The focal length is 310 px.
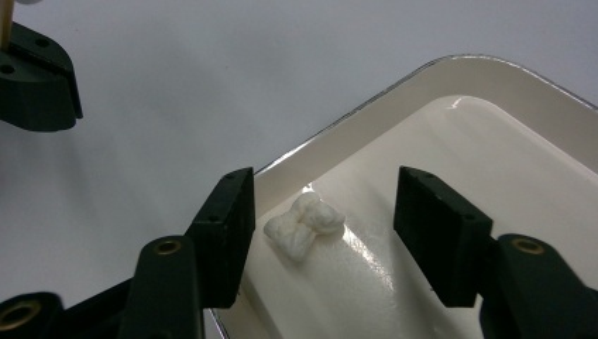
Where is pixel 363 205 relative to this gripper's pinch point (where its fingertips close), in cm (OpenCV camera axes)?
(1.7, 0.8, 0.9)

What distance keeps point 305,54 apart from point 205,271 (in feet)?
0.455

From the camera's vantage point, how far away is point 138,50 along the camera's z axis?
0.631ft

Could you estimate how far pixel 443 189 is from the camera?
76mm

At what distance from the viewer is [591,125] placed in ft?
0.370

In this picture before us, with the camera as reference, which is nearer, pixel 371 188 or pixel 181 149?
pixel 371 188

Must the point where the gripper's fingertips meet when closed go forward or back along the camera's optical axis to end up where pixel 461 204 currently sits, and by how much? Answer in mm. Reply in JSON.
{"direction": "back", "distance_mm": 43}

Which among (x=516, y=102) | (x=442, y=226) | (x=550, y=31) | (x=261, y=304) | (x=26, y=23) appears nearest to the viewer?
(x=442, y=226)

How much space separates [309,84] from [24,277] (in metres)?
0.152

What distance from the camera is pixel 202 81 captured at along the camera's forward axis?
0.171 meters

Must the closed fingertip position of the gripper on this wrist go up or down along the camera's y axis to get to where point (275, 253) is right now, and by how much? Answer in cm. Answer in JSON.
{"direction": "down", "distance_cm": 2.5}

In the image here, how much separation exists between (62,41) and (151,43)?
6.7 centimetres

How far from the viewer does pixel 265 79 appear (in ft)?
0.544

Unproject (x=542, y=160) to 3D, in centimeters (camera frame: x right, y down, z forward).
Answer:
(9.7, -0.4, 12.1)

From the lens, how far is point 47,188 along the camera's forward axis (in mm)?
146

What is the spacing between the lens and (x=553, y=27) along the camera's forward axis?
159 mm

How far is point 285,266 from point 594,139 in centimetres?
12.4

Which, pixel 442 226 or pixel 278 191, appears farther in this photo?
pixel 278 191

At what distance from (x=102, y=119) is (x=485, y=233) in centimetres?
18.3

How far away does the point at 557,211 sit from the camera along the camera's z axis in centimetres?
11.1

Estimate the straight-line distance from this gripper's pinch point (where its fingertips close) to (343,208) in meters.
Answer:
0.016

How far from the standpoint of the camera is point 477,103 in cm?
13.9

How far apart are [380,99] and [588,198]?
0.084 m

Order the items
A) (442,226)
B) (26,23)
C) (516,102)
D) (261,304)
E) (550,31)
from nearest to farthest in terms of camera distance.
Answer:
(442,226)
(261,304)
(516,102)
(550,31)
(26,23)

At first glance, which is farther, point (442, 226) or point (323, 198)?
point (323, 198)

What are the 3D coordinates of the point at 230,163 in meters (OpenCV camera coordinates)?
(-0.031, -0.003, 0.141)

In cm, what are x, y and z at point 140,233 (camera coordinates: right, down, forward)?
(-6.7, 2.7, 12.9)
